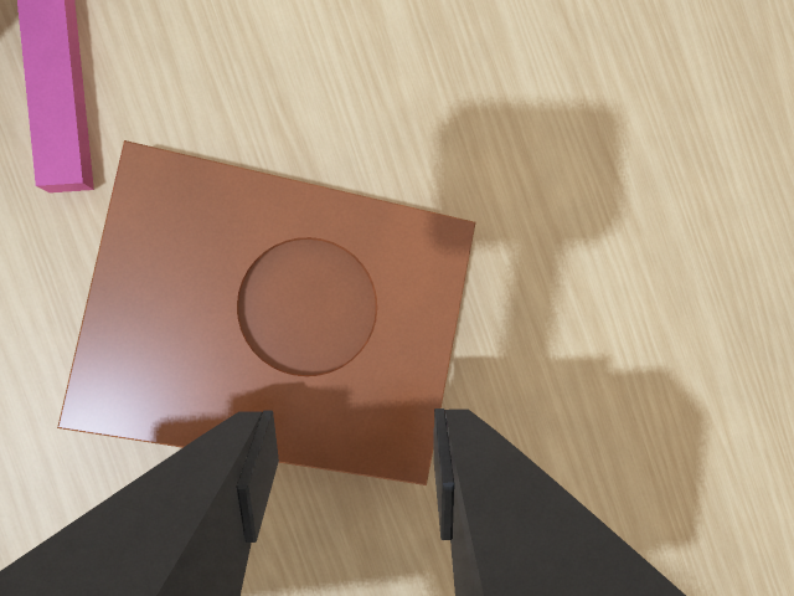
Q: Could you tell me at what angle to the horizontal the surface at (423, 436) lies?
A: 0°
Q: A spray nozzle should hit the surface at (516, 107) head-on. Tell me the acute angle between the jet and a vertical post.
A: 0°
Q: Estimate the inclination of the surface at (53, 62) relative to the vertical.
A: 90°
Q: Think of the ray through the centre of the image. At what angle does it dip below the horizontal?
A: 80°
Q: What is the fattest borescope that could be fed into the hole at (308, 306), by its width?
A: 1.4 inches
